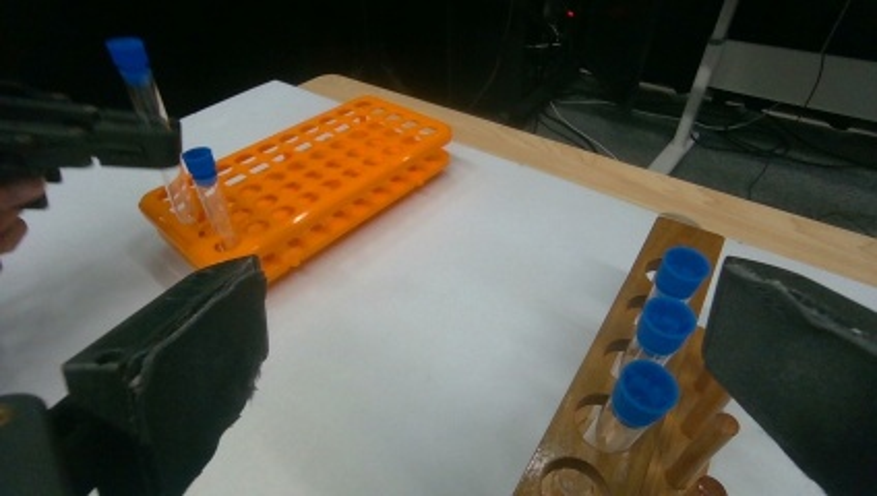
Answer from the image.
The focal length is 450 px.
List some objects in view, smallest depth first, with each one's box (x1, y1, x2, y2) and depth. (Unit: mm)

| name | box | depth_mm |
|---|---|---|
| wooden test tube rack | [515, 217, 738, 496] | 222 |
| orange test tube rack | [139, 95, 451, 283] | 350 |

